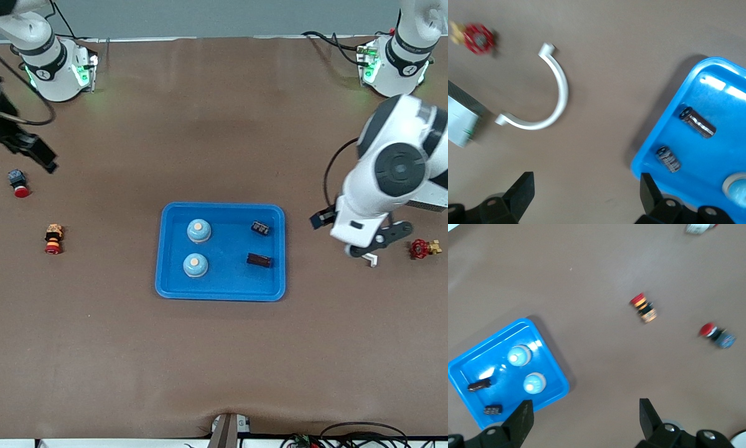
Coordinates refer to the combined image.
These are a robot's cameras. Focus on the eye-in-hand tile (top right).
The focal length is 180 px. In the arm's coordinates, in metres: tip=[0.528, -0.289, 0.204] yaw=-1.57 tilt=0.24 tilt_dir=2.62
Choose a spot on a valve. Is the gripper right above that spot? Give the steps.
Valve: at (478, 38)
Going straight down, the gripper lands at: (605, 114)
Gap right in the image ≈ -0.220 m
Gap up in the image ≈ 0.146 m
Image right, in the arm's axes = (cos(yaw), sin(yaw)) = (cos(-1.57), sin(-1.57)) = (0.001, -1.000)
Image up, in the arm's axes = (-sin(yaw), cos(yaw)) = (1.000, 0.001)
Move = gap right × image right + gap up × image up = -0.220 × (0.001, -1.000) + 0.146 × (1.000, 0.001) = (0.146, 0.220) m
New position = tip + move = (0.528, -0.289) + (0.146, 0.220) = (0.674, -0.069) m
Distance to move = √(0.146² + 0.220²) = 0.264 m
Lined up (within 0.02 m)? 0.264 ≥ 0.02, so no
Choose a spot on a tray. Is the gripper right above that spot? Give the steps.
Tray: at (708, 77)
Going straight down, the gripper lands at: (605, 114)
Gap right in the image ≈ 0.183 m
Gap up in the image ≈ 0.075 m
Image right, in the arm's axes = (cos(yaw), sin(yaw)) = (cos(-1.57), sin(-1.57)) = (0.001, -1.000)
Image up, in the arm's axes = (-sin(yaw), cos(yaw)) = (1.000, 0.001)
Move = gap right × image right + gap up × image up = 0.183 × (0.001, -1.000) + 0.075 × (1.000, 0.001) = (0.075, -0.183) m
New position = tip + move = (0.528, -0.289) + (0.075, -0.183) = (0.603, -0.472) m
Distance to move = √(0.075² + (-0.183)²) = 0.198 m
Lined up (within 0.02 m)? 0.198 ≥ 0.02, so no
